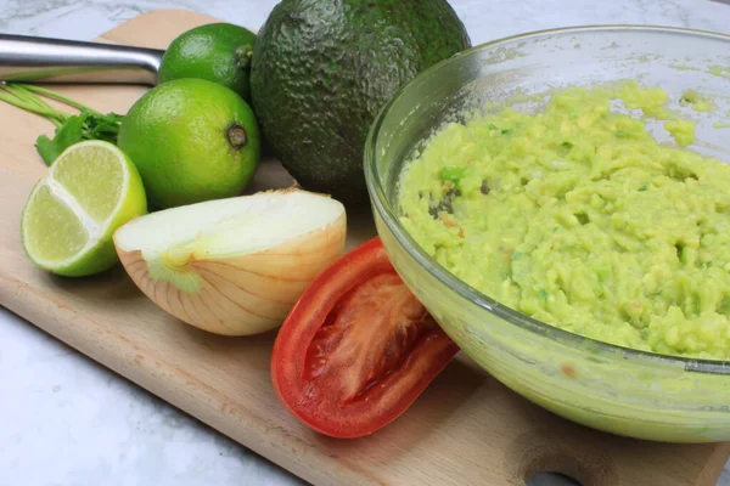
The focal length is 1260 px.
Determine the length of the halved onion @ x=234, y=258. 2.8 in.
what depth is the halved onion @ x=234, y=258 at 15.7 in.
Would you mind estimating how wide the green lime @ x=191, y=142 is? 2.1 in.
To pick up the tomato slice @ x=357, y=346, how wide is it across? 2.0 in.
